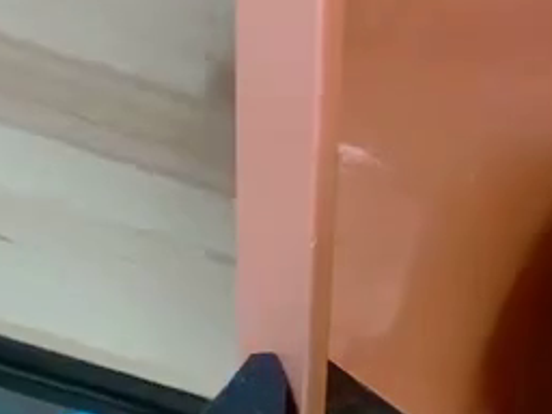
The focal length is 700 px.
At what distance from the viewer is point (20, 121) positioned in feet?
0.677

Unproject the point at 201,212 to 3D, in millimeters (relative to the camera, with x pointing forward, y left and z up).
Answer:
(215, 23, -2)

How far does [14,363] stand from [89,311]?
0.118ft

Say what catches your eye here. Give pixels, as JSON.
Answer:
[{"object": "tray", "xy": [499, 147]}]

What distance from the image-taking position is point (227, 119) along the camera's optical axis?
0.205m

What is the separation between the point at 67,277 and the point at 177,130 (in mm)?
62

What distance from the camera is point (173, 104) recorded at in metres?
0.204

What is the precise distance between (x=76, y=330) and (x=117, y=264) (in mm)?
30

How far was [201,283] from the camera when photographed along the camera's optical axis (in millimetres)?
224

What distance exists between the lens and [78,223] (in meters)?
0.218

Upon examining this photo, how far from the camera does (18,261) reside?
22.3 centimetres

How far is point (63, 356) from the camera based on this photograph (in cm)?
23.6

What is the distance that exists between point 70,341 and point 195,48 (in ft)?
0.351

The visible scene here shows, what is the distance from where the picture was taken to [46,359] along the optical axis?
0.774 feet

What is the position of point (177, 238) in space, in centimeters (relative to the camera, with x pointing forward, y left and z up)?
(21.9, 3.1, -1.0)
